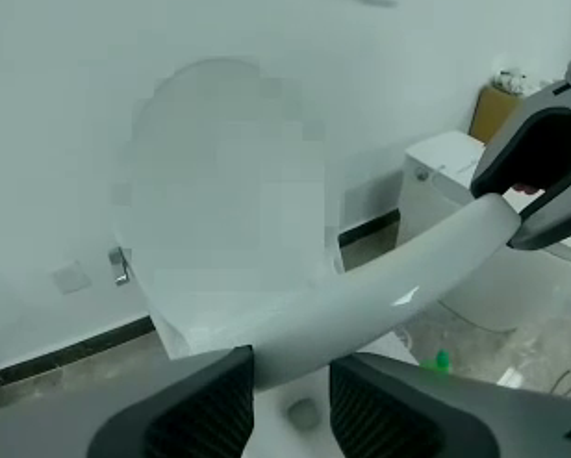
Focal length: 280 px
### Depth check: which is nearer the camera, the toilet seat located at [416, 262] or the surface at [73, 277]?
The toilet seat located at [416, 262].

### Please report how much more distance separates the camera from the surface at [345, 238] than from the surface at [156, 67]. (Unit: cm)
66.7cm.

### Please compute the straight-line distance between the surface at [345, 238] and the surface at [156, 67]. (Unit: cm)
92.5cm.

